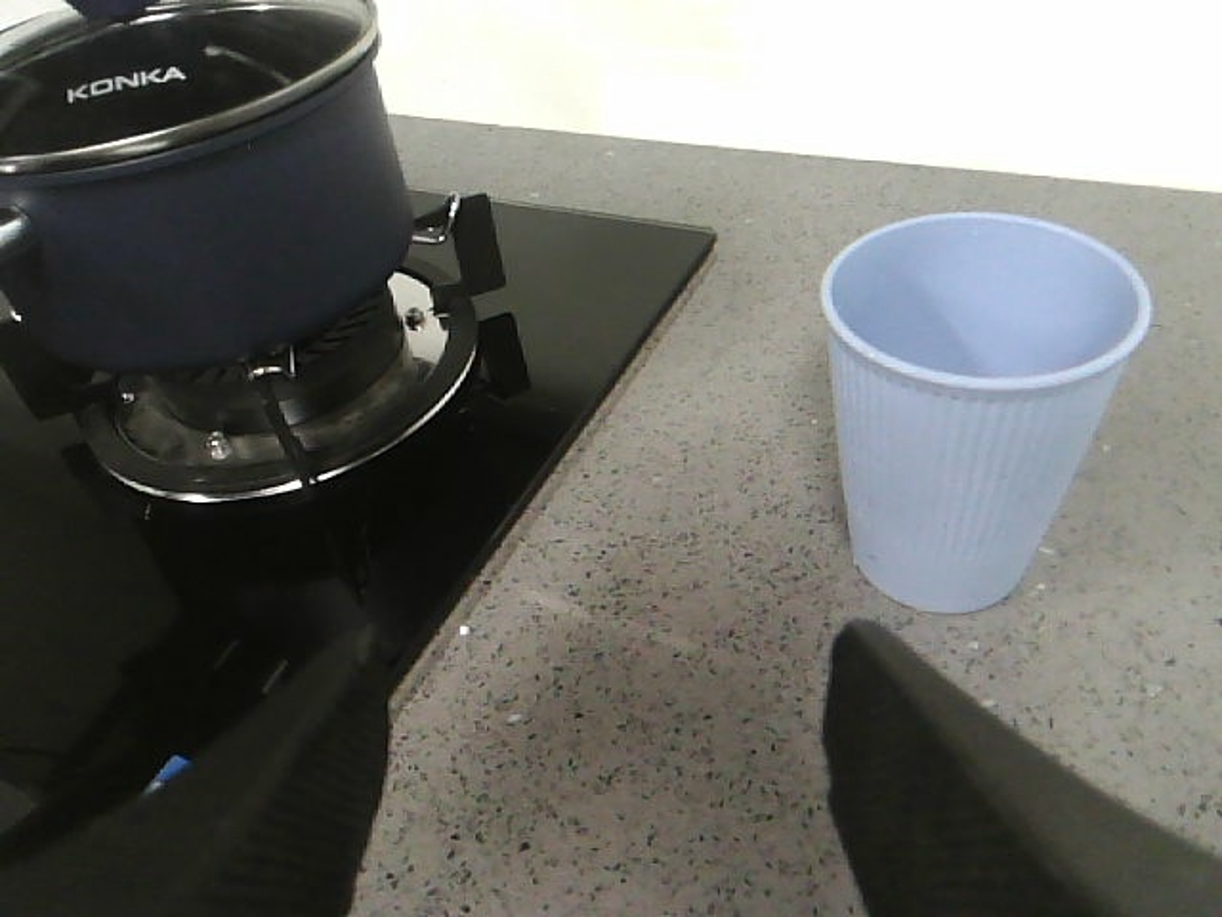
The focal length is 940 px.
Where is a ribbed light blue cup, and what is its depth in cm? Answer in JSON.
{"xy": [986, 329], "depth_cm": 28.8}
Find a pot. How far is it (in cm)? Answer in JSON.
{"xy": [205, 205], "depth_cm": 30.3}
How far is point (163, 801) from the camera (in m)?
0.08
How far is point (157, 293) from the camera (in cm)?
31.6
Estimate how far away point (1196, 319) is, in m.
0.40
